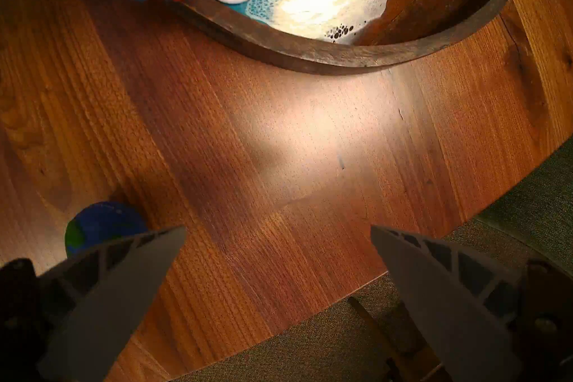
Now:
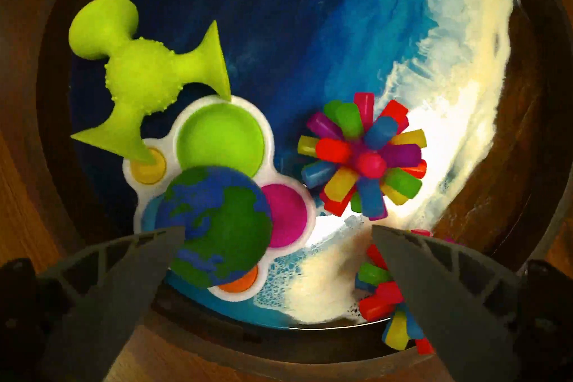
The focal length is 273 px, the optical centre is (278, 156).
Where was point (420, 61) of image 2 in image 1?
out of view
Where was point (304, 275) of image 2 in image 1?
out of view
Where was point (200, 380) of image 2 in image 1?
[181, 102]
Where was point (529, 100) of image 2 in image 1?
out of view
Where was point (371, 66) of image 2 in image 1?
out of view
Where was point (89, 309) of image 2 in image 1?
on the gripper
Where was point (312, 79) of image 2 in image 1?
out of view
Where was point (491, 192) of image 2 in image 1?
out of view
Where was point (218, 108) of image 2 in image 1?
out of view
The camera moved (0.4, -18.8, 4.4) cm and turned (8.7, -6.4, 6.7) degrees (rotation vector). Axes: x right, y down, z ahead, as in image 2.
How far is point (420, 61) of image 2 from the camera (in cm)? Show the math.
Same point in image 1: out of view, so can't triangulate
Depth: about 19.8 cm
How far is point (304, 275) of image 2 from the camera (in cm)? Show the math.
Same point in image 1: out of view, so can't triangulate
Depth: about 19.3 cm
